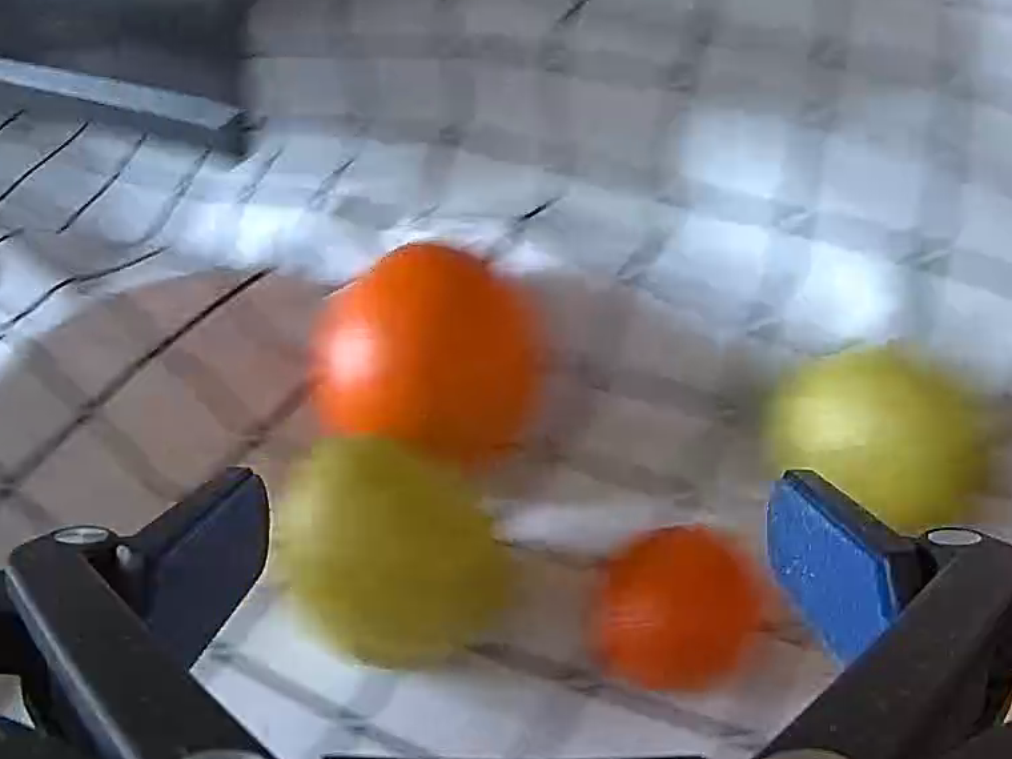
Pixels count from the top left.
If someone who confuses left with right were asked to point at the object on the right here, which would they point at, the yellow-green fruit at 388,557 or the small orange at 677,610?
The yellow-green fruit
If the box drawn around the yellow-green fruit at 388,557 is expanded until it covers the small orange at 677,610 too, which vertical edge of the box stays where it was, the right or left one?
Left
